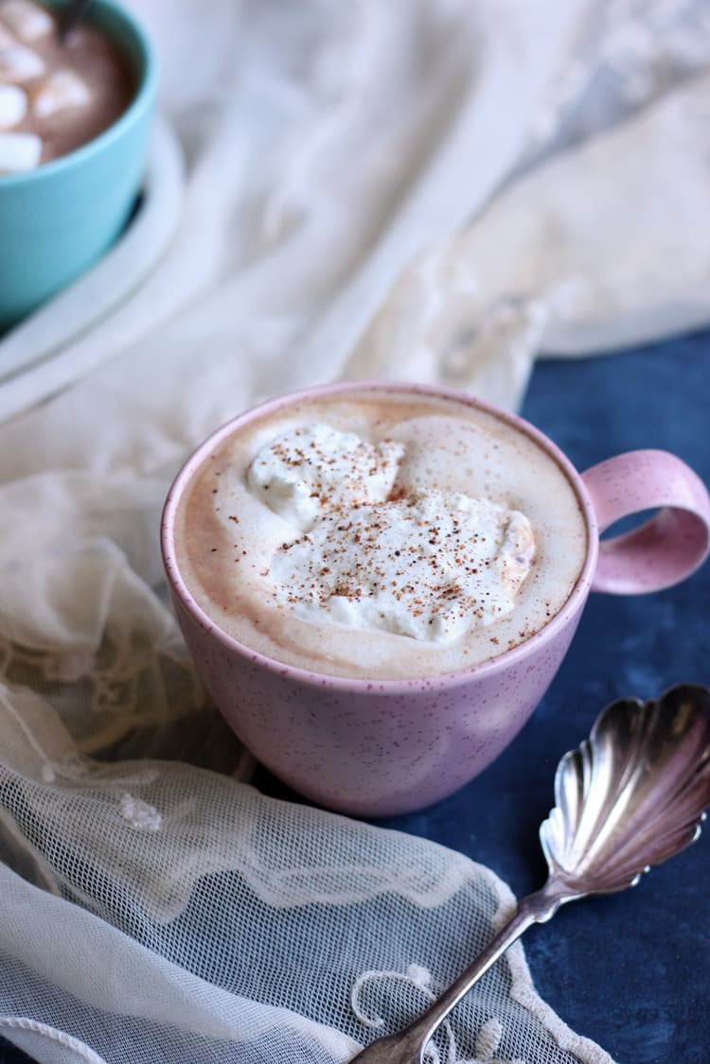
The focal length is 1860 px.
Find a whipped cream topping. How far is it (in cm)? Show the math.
Pixel: (383, 541)
Opposite edges: (247, 479), (513, 598)
Apparent size = √((513 - 247)² + (598 - 479)²) = 291 px
Physical size ≈ 6.4 cm
Distance from the camera = focal length × physical size / apparent size = 1860 × 6.4 / 291 = 40.9 cm
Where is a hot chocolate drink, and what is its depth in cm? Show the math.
Pixel: (379, 536)
Opposite edges: (174, 533), (583, 536)
Apparent size = √((583 - 174)² + (536 - 533)²) = 409 px
Physical size ≈ 9.1 cm
Distance from the camera = focal length × physical size / apparent size = 1860 × 9.1 / 409 = 41.4 cm
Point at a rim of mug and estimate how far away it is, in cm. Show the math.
Pixel: (375, 683)
Opposite edges: (161, 530), (595, 559)
Apparent size = √((595 - 161)² + (559 - 530)²) = 435 px
Physical size ≈ 9.4 cm
Distance from the camera = focal length × physical size / apparent size = 1860 × 9.4 / 435 = 40.2 cm
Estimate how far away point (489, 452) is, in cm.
43.3
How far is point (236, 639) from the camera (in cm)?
39.3
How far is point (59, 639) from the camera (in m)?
0.459
